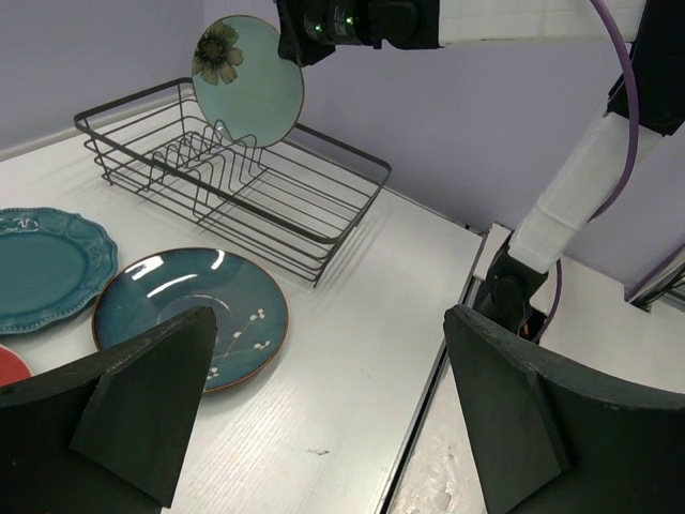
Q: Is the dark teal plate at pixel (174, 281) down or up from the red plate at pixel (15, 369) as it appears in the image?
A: up
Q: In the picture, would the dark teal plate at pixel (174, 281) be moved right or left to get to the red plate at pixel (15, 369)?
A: left
